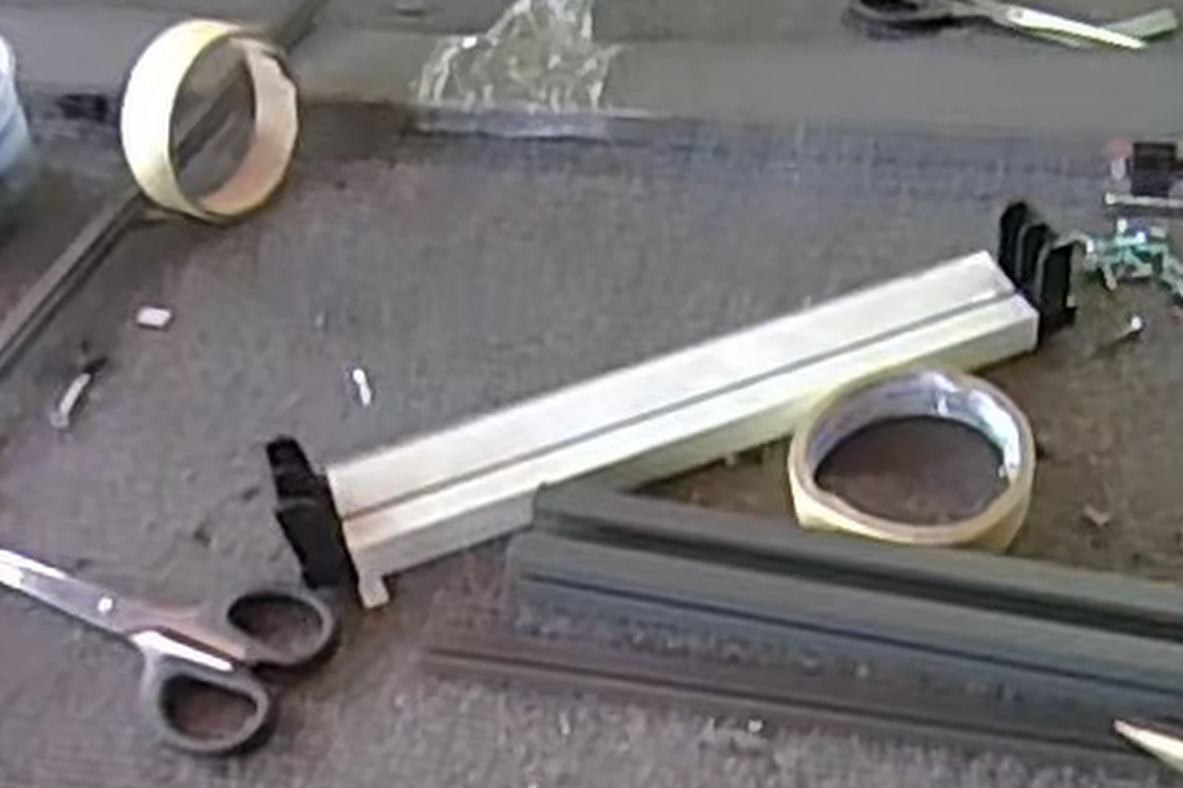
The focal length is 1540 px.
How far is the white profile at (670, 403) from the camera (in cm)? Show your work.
Edge pixels: (285, 536), (1075, 280)
Real span ≈ 31.3 cm
Apparent span = √((1075 − 285)² + (536 − 280)²) = 830 px
Depth = focal length × real span / apparent span = 1540 × 31.3 / 830 = 58.1 cm
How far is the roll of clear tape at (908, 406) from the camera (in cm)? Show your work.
Edge pixels: (785, 459), (1036, 459)
Real span ≈ 9.0 cm
Apparent span = 1036 − 785 = 251 px
Depth = focal length × real span / apparent span = 1540 × 9.0 / 251 = 55.2 cm
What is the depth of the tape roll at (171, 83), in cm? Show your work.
Edge pixels: (208, 18), (209, 224)
Real span ≈ 9.1 cm
Apparent span = √((209 − 208)² + (224 − 18)²) = 206 px
Depth = focal length × real span / apparent span = 1540 × 9.1 / 206 = 68.0 cm
